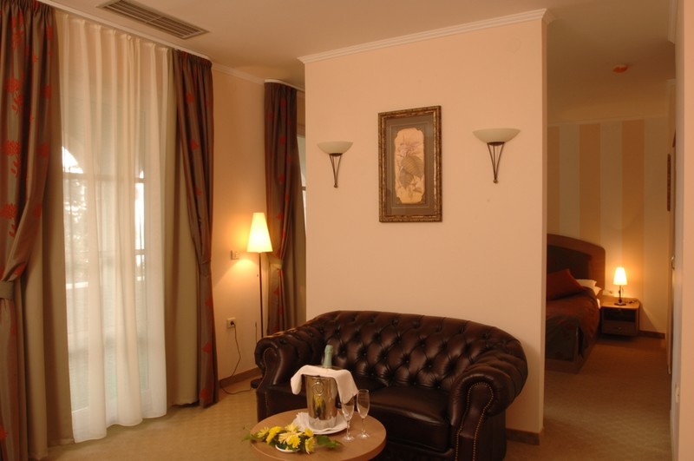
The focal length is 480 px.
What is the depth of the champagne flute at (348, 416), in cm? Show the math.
Endpoints: (348, 400), (348, 441)
Real size ≈ 18.3 cm
Size in pixels = 441 − 400 = 41 px
Distance from the camera = focal length × real size ÷ size in pixels = 480 × 18.3 ÷ 41 = 214.2 cm
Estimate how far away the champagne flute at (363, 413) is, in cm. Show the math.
Endpoints: (363, 389), (363, 438)
Real size ≈ 22.6 cm
Size in pixels = 438 − 389 = 49 px
Distance from the camera = focal length × real size ÷ size in pixels = 480 × 22.6 ÷ 49 = 221.4 cm
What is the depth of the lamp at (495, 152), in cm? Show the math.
Endpoints: (496, 127), (496, 183)
Real size ≈ 36.0 cm
Size in pixels = 183 − 127 = 56 px
Distance from the camera = focal length × real size ÷ size in pixels = 480 × 36.0 ÷ 56 = 308.6 cm
